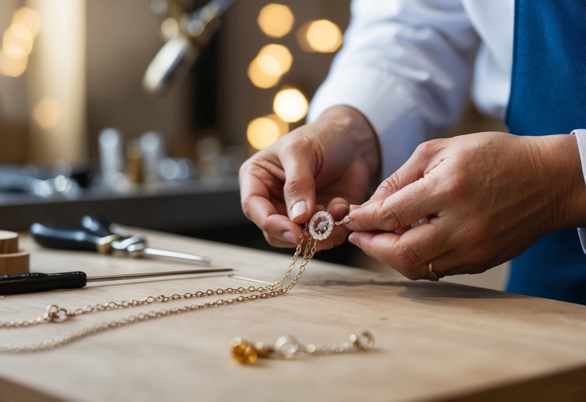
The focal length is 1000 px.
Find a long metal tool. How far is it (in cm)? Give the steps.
Location: (101, 240)
Endpoints: (30, 228), (209, 259)
Apparent size = sqrt((209 - 30)^2 + (259 - 228)^2) = 182 px
Real size ≈ 14.0 cm
Distance = focal length * real size / apparent size = 1000 * 14.0 / 182 = 76.9 cm
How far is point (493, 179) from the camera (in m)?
0.60
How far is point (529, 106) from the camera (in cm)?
74.4
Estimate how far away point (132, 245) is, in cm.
74.8
